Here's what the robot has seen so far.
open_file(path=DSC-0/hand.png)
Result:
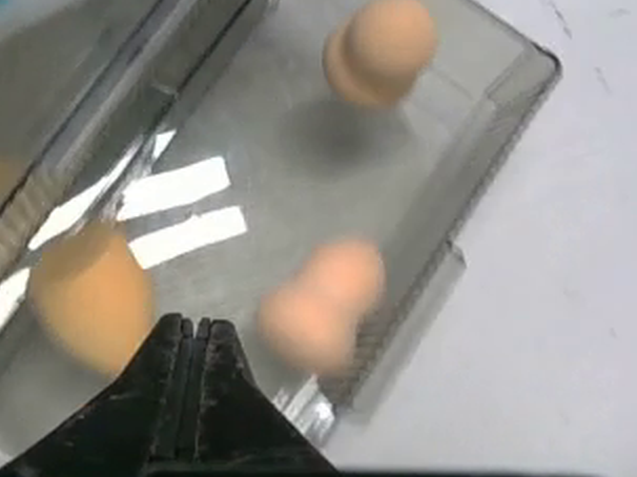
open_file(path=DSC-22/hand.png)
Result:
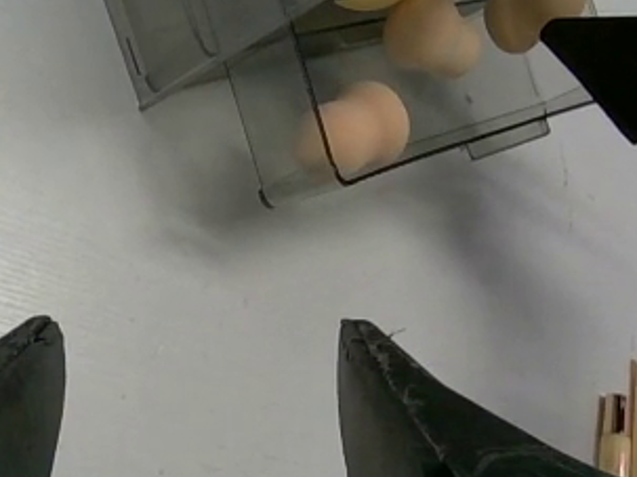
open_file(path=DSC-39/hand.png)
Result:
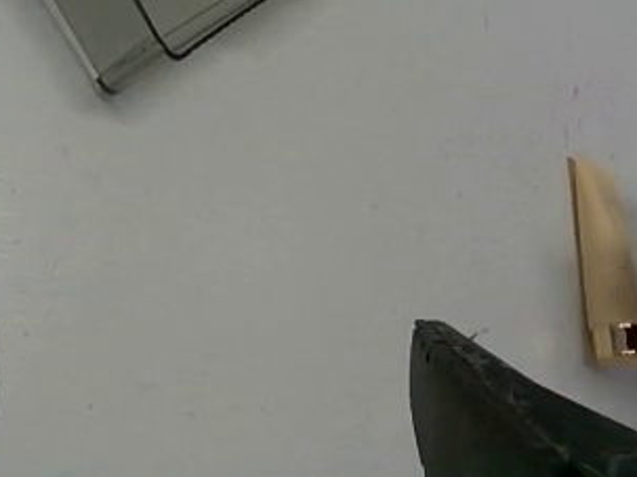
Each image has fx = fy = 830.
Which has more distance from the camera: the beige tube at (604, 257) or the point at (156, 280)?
the beige tube at (604, 257)
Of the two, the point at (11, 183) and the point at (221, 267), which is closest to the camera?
the point at (11, 183)
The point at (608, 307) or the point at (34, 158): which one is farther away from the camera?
the point at (608, 307)
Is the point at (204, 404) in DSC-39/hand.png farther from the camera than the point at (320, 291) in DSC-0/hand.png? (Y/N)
Y
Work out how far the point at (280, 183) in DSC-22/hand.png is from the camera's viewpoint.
0.350 metres
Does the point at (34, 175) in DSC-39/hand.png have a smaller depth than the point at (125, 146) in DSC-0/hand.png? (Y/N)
Y
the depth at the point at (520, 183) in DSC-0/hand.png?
0.410 metres
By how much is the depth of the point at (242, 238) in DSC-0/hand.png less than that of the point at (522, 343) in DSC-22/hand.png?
0.174 metres
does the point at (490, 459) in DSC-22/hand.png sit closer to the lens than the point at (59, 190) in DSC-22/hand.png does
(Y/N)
Y
